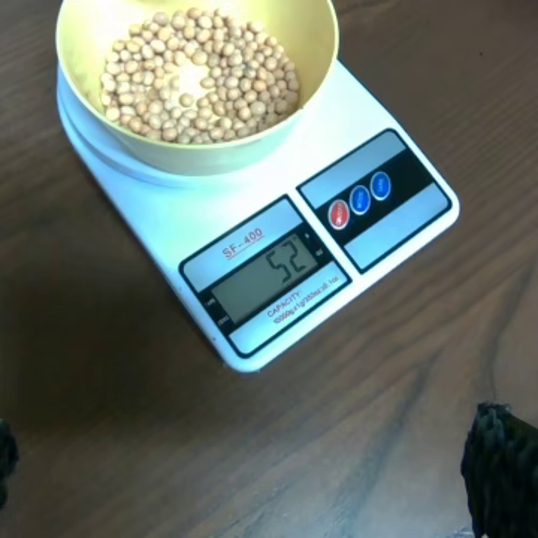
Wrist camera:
(1) I need to line up with the beans at <196, 75>. How far sideways?
Solution: 22mm left.
(2) Is the target, the scale at <389, 224>, left or right of where the fingers are?
Solution: Right.
(3) how far up or down should you move the gripper, in its own frame, to line up on the beans at <196, 75>?
Solution: 53mm up.
(4) By how much should the gripper move forward to bring its tips level with the beans at <196, 75>?
Solution: Approximately 182mm.
